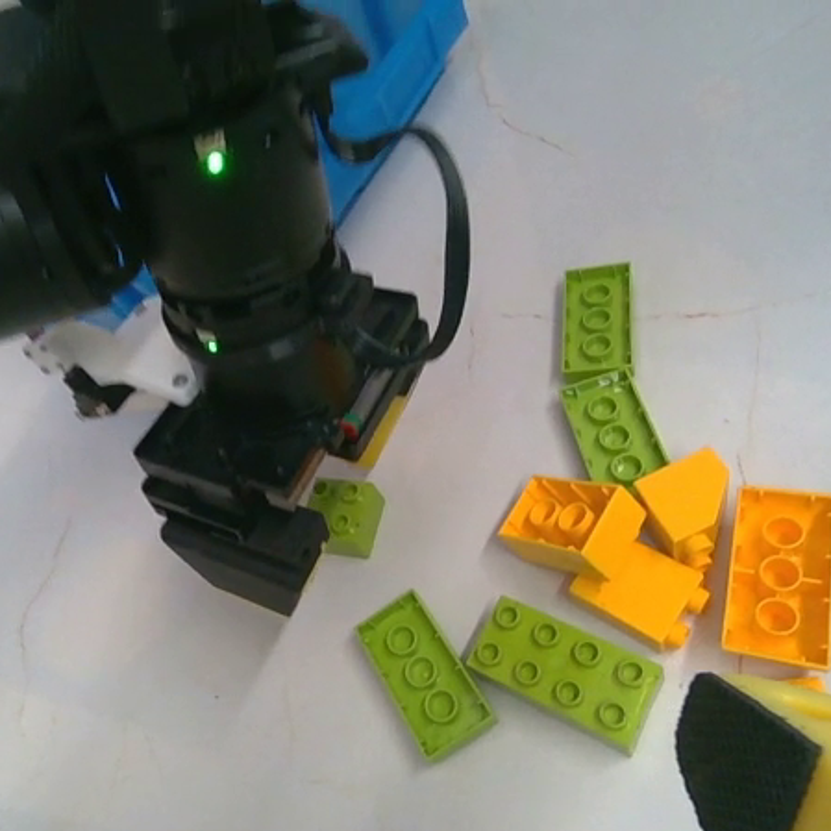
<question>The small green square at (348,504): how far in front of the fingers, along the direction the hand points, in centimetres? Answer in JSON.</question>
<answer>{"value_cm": 22.7}</answer>
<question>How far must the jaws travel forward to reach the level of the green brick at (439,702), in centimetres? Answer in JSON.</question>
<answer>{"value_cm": 14.7}</answer>
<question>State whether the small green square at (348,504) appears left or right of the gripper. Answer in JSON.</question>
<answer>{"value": "right"}</answer>
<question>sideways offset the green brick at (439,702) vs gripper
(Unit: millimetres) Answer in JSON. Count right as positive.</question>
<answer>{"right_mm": 47}</answer>
